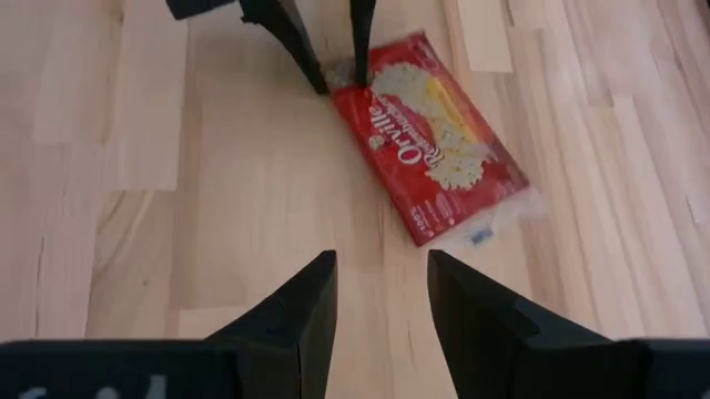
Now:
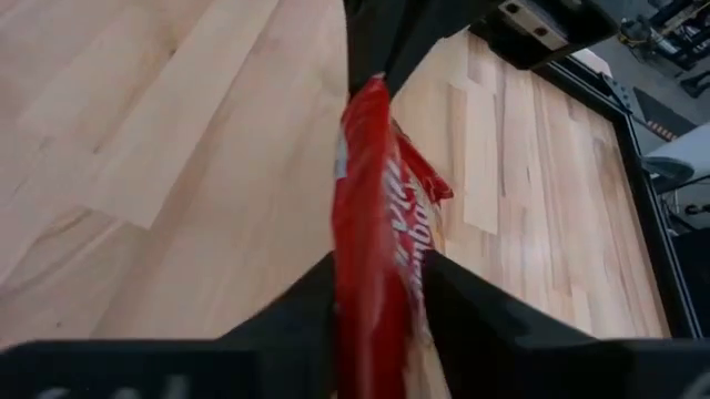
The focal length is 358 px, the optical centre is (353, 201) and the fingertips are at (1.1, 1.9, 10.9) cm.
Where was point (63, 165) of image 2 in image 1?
[86, 163]
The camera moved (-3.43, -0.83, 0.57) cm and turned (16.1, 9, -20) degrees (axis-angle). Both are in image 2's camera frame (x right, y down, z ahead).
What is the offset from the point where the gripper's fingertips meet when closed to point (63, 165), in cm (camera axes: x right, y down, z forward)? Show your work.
In image 1: (86, 163)
Lens distortion: small
Without the rotation = (86, 163) rotated by (-16.1, -9, 20) degrees = (13, 154)
Shift in x = 13 − 63 = -50 px
Pixels from centre = 13 − 353 = -340 px
Depth = (focal length × move right − pixels from centre × move ahead) ÷ shift = (358 × (-3.43) − (-340) × 0.57) ÷ (-50) = (-1227.94 − (-193.8)) ÷ (-50) = -1034.14 ÷ (-50) = 20.7 cm
Right of the camera ≈ -16.9 cm
Down from the camera ≈ -2.1 cm
From the fingertips = (right, down, depth) − fingertips = (-16.9, -2.1, 20.7) − (1.1, 1.9, 10.9) = (-18.0, -4.0, 9.8) cm
If I closed now, would that point be between the fingertips? no
